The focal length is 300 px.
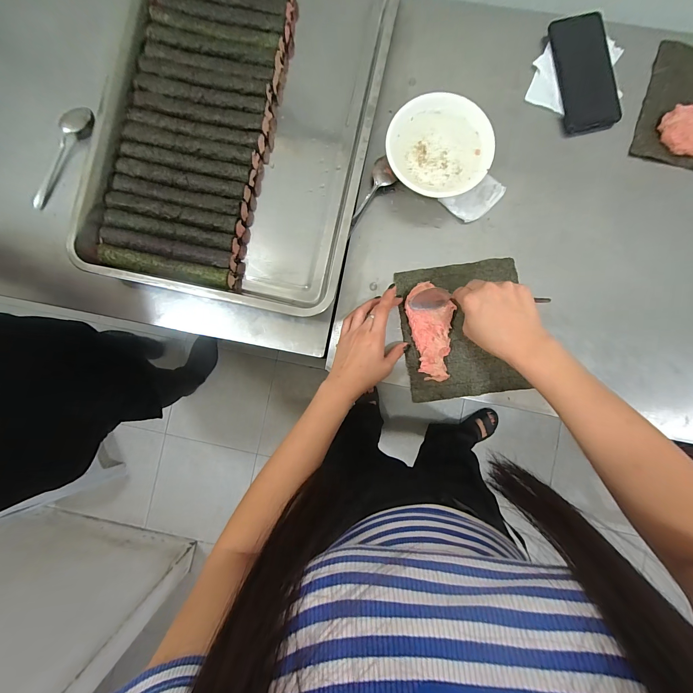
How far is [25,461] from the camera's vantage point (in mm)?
496

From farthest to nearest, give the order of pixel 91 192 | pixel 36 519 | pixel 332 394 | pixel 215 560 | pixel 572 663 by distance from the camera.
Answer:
pixel 36 519, pixel 91 192, pixel 332 394, pixel 215 560, pixel 572 663

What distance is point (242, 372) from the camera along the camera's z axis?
1209 millimetres

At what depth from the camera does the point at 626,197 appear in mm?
444

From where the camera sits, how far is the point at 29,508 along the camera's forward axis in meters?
1.088

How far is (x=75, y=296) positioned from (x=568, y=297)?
29.59 inches

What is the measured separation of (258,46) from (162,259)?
13.67 inches

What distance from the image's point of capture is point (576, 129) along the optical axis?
1.475 feet

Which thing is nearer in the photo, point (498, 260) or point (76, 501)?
point (498, 260)

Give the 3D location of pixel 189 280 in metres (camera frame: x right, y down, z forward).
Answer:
(-0.227, -0.095, 0.435)

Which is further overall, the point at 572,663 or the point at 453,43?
the point at 453,43

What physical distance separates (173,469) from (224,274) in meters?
1.115

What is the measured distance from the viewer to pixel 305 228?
46.2 cm

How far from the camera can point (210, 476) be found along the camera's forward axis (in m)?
1.220

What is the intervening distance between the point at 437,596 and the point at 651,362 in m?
0.497

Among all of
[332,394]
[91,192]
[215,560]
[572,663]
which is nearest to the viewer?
[572,663]

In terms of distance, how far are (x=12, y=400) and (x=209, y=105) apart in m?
0.532

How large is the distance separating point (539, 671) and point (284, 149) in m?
0.587

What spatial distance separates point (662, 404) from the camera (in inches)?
17.10

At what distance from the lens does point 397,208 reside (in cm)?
45.5

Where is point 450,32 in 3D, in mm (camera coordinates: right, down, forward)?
(160, -486, 466)

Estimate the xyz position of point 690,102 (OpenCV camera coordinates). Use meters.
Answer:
(0.496, -0.351, 0.434)

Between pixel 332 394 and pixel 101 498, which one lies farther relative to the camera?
pixel 101 498
